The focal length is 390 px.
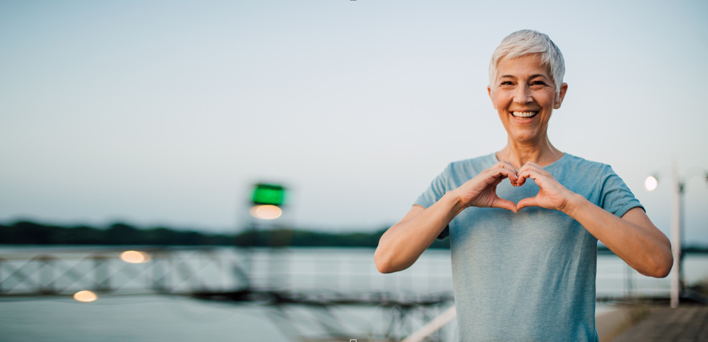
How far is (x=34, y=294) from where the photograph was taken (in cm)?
950

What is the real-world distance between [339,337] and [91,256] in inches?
277

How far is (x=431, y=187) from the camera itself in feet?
4.01

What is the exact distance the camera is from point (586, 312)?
3.35 ft

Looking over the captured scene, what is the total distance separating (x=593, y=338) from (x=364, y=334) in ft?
38.3

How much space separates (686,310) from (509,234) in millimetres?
10030

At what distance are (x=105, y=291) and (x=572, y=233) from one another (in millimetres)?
11690

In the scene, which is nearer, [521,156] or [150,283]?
[521,156]

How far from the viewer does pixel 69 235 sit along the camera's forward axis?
113 feet

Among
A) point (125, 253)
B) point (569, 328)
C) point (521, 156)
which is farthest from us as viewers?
point (125, 253)

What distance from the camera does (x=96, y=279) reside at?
9.94m

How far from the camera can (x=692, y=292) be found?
10.3m

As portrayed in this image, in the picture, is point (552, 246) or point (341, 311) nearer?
point (552, 246)

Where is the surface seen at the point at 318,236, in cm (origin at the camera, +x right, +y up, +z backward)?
(-391, -728, -4328)

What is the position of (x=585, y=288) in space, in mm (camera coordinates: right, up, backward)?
(607, -309, -1022)

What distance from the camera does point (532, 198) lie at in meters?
1.01

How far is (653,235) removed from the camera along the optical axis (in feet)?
3.08

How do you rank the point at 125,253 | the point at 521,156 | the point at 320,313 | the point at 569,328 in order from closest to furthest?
the point at 569,328 → the point at 521,156 → the point at 125,253 → the point at 320,313

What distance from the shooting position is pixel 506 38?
1.09 metres

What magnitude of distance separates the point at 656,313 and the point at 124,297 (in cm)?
1244

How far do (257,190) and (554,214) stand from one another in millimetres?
8347

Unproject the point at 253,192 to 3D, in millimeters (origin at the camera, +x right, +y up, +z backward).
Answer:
(-2298, -499, -8906)

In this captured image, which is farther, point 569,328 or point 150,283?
point 150,283
